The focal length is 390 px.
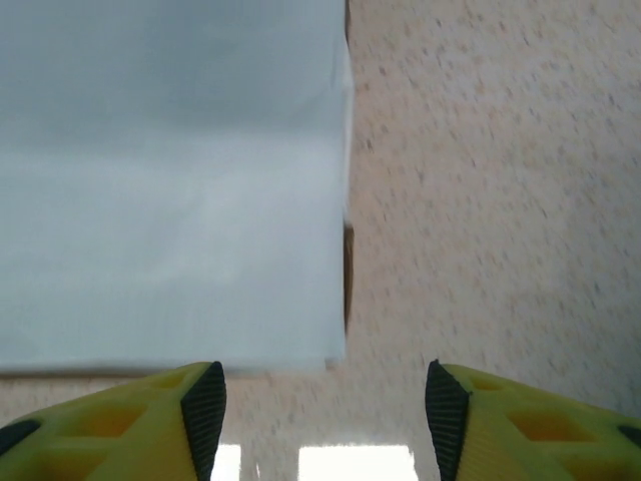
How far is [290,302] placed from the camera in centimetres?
16.9

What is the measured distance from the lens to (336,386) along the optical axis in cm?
23.5

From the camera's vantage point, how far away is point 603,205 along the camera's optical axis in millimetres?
248

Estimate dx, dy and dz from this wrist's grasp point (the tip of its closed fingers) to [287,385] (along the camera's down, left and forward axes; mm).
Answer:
(52, 21, 139)

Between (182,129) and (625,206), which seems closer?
(182,129)

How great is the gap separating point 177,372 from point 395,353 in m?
0.177

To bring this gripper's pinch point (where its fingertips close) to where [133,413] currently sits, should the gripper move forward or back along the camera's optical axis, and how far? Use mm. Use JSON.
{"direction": "back", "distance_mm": 23}

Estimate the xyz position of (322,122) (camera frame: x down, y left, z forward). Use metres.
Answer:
(-0.050, -0.001, 0.167)

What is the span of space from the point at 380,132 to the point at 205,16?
0.366ft

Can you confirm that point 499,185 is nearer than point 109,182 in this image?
No

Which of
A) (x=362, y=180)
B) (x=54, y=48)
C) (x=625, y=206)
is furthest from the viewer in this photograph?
(x=625, y=206)

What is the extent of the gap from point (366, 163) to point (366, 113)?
0.029 metres

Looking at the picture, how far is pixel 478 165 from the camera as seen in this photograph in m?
0.236

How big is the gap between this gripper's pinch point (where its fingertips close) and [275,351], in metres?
0.081

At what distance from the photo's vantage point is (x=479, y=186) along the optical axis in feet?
0.779

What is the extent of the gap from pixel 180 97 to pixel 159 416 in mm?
132

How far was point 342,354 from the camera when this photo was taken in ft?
0.565

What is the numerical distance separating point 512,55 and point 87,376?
0.934 ft

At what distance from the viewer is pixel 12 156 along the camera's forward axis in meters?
0.154

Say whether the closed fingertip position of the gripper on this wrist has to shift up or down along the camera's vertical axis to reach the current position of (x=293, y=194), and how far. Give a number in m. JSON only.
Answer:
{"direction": "up", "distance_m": 0.053}

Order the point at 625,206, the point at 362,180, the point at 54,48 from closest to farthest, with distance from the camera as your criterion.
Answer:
the point at 54,48, the point at 362,180, the point at 625,206

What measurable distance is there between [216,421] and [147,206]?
0.102 m

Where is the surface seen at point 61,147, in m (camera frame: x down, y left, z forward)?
(-0.037, 0.104, 0.156)

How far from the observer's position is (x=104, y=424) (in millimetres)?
70

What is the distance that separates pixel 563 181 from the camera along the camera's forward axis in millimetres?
244

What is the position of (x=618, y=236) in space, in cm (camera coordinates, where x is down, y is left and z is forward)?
(-0.2, -19.3, 25.0)

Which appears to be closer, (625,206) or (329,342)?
(329,342)
